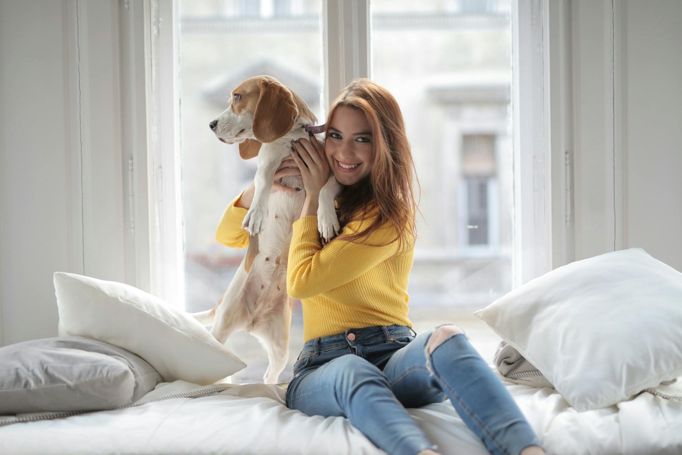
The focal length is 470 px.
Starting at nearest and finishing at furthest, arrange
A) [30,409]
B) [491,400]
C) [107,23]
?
[491,400]
[30,409]
[107,23]

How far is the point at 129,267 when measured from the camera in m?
1.74

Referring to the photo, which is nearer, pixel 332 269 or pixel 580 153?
pixel 332 269

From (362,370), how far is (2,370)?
843 mm

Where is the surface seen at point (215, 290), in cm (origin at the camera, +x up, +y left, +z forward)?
(-24, 48, 178)

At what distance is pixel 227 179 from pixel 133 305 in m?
0.61

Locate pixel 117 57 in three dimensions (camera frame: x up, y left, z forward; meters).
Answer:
(0.62, 0.82, 1.72)

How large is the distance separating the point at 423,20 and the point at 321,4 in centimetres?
39

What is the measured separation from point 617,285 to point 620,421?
1.25ft

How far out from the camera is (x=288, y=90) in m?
1.46

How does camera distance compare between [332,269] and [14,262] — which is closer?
[332,269]

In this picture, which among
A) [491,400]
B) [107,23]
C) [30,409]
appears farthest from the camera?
[107,23]

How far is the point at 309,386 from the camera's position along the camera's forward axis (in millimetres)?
1165

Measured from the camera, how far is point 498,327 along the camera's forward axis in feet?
4.41

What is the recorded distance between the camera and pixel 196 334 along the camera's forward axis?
53.7 inches

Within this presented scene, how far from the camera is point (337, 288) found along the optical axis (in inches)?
49.8

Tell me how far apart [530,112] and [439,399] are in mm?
1158

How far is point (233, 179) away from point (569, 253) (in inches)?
51.1

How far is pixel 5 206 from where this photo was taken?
67.8 inches

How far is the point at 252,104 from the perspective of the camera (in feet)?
4.70

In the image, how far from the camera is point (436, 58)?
5.88 ft

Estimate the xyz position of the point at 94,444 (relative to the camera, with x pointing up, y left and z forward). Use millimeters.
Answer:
(-462, 525, 999)

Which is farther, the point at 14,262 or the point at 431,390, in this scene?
the point at 14,262
